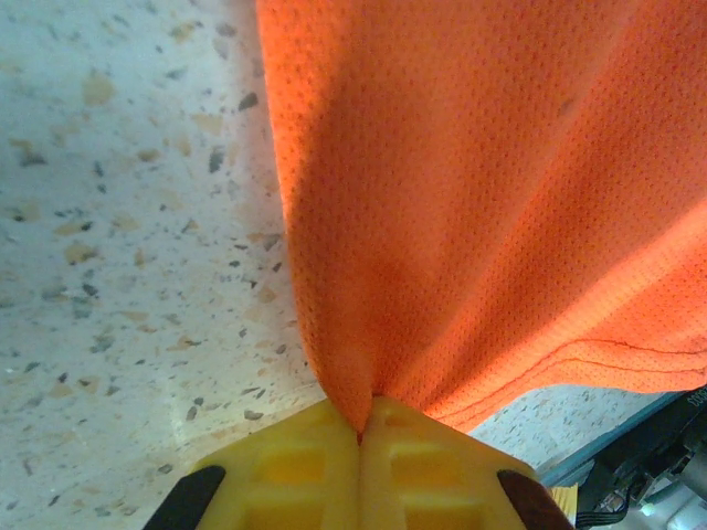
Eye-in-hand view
Tell me which of the point at (422,268) and the point at (29,190) sits nearer to the lens.
A: the point at (422,268)
B: the point at (29,190)
Answer: B: the point at (29,190)
Estimate the distance from the camera to the orange t-shirt at pixel (475,199).
A: 2 inches
B: 3 inches
C: 6 inches
D: 1 inch
Answer: B: 3 inches
Distance of the point at (151,247) from the lens?
A: 4 inches
B: 9 inches
C: 2 inches
Answer: C: 2 inches
Estimate the distance from the camera to the point at (587,188).
A: 4 inches
B: 7 inches
Answer: A: 4 inches
Of the point at (684,402) and the point at (568,448), which lies nearer to the camera?
A: the point at (684,402)
B: the point at (568,448)
Answer: B: the point at (568,448)
depth from camera for the point at (306,464)
Round it.
Answer: 3 inches
Distance, the point at (306,464) to the orange t-shirt at pixel (475,199)? Round it.
Answer: 2 inches
